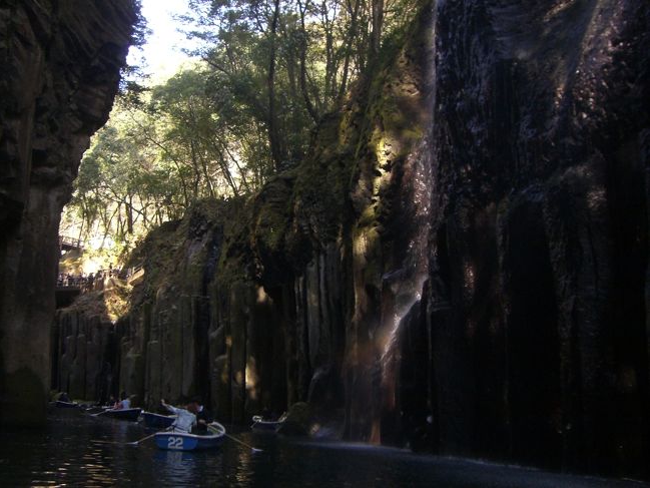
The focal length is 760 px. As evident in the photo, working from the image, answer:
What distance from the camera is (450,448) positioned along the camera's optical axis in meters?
15.5

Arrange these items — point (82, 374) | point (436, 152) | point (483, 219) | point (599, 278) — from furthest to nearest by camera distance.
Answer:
point (82, 374) → point (436, 152) → point (483, 219) → point (599, 278)

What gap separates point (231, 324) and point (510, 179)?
1880 centimetres

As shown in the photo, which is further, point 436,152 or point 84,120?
point 84,120

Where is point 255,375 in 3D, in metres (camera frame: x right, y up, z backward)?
(-2.74, -5.21, -30.17)

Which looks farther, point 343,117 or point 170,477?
point 343,117

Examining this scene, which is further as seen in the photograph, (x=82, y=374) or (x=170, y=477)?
(x=82, y=374)

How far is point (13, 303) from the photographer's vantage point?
20979 mm

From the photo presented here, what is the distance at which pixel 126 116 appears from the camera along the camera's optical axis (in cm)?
5524

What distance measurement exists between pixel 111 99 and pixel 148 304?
54.3 feet

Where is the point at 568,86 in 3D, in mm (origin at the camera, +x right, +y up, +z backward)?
(4410, 2849, -13769)

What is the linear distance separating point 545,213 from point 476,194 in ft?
10.0

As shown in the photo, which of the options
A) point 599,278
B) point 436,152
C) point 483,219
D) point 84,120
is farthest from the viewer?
point 84,120

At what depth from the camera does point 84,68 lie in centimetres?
2509

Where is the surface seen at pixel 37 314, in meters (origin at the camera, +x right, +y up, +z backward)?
(-8.13, -1.98, -21.49)

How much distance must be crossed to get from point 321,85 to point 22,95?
21361mm

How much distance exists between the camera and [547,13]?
52.3ft

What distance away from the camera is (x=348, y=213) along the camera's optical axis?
25032 millimetres

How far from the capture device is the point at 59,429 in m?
24.1

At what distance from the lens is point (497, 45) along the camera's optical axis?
52.3ft

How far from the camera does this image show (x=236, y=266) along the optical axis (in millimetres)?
33029

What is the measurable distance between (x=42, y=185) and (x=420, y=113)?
11.6 meters

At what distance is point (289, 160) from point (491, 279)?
20698 millimetres
